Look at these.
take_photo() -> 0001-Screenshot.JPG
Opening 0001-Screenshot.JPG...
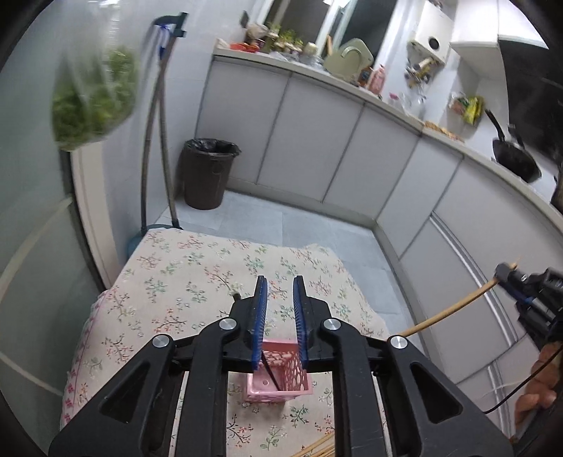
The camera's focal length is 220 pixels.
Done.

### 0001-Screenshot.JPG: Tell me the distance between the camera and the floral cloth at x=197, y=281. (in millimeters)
391

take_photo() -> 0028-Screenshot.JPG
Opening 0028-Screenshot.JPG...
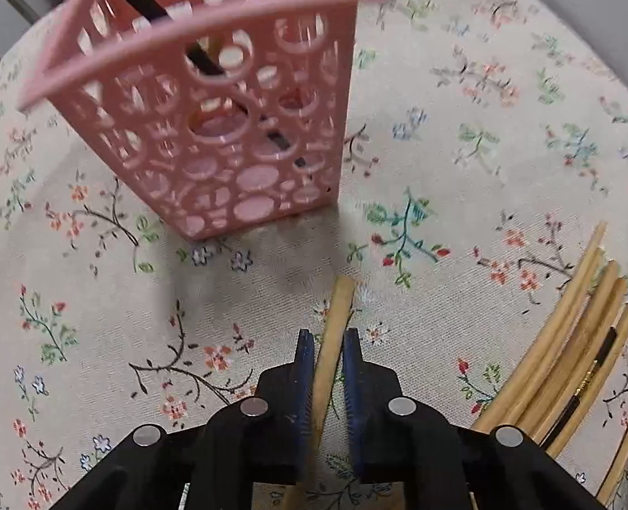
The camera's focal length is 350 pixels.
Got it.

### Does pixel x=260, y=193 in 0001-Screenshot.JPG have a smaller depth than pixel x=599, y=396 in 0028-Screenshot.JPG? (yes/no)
no

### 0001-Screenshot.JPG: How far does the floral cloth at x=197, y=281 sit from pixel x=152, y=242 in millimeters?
160

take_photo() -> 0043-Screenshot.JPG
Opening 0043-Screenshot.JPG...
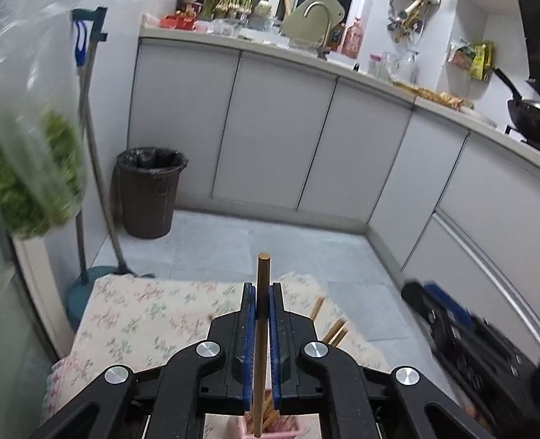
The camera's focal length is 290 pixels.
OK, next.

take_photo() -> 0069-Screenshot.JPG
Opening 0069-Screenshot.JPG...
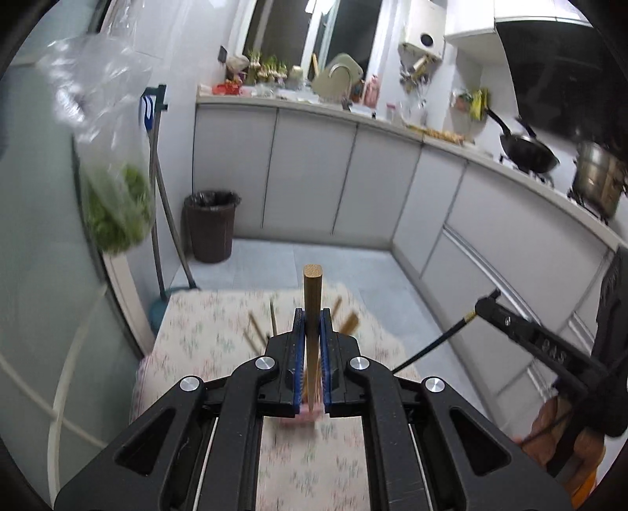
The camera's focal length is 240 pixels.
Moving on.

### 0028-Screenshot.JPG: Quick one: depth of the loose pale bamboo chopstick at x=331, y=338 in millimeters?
127

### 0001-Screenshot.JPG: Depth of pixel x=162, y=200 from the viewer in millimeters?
876

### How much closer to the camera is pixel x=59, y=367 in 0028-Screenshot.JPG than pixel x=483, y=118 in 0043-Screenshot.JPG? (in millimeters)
1095

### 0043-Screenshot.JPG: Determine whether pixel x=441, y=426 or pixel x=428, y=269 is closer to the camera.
pixel x=441, y=426

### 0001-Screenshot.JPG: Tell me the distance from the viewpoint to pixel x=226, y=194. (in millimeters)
1196

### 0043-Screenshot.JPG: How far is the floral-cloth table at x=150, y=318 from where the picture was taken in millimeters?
480

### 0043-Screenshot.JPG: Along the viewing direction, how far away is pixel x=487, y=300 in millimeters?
704

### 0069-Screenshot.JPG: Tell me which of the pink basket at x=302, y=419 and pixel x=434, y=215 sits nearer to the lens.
pink basket at x=302, y=419

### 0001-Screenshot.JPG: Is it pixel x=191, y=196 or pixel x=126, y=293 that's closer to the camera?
pixel x=126, y=293

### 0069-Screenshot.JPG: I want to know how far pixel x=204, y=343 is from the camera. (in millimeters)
464

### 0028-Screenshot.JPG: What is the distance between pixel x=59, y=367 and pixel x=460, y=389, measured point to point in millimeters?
179

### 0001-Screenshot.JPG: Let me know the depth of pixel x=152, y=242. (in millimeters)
438

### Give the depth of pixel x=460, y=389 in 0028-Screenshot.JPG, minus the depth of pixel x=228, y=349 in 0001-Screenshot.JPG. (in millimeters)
55

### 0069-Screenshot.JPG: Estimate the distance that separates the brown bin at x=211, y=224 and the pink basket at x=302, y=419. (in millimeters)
889

